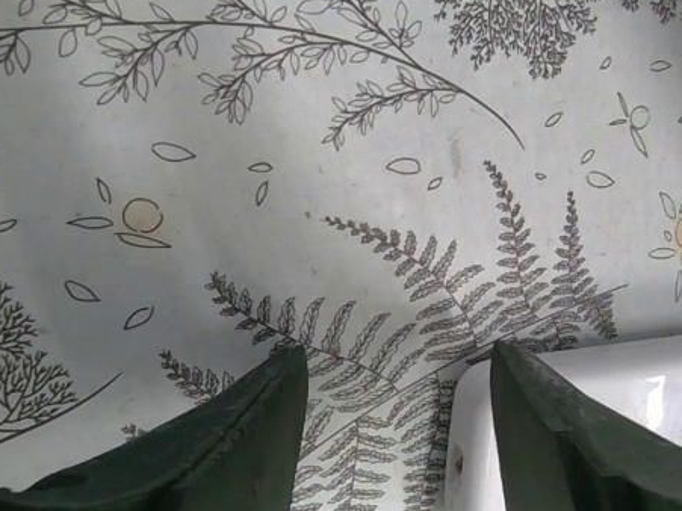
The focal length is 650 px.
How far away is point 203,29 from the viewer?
132 millimetres

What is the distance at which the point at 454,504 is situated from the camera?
166mm

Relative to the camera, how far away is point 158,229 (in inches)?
5.39

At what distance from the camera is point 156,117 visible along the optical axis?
0.132 metres

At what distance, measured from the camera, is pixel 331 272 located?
152mm

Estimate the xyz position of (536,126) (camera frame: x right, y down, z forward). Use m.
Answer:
(0.050, -0.033, 0.162)

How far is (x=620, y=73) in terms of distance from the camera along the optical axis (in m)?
0.168

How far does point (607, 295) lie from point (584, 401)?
3.59 inches

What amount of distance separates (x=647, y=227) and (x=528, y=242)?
0.043 m

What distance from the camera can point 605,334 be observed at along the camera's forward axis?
0.611 feet

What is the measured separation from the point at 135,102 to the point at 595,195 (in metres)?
0.118

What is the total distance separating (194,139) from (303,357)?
5.2 centimetres

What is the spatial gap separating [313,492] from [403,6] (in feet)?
0.386

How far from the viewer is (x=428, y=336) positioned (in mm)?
165

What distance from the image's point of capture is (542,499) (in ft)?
0.294

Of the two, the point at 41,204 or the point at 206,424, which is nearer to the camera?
the point at 206,424

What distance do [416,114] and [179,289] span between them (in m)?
0.066

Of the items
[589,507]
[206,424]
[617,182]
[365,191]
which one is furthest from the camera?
[617,182]

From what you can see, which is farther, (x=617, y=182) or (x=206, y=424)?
(x=617, y=182)

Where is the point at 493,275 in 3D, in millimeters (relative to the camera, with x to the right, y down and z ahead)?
(40, 5, 168)

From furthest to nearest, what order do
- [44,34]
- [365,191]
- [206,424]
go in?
[365,191], [44,34], [206,424]

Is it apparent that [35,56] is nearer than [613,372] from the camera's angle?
Yes

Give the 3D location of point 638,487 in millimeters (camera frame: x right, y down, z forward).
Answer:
(30, 24, 63)
